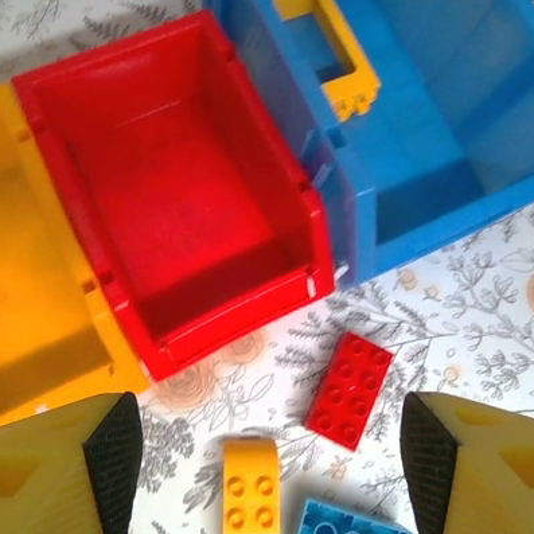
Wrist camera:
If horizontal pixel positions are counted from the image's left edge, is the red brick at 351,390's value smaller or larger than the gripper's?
larger

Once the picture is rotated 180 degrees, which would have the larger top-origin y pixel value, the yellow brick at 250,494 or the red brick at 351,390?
the red brick

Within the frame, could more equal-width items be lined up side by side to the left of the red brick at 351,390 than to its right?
yes

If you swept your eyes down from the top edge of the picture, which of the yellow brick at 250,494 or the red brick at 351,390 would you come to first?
the red brick

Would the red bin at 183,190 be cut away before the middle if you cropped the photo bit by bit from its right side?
no

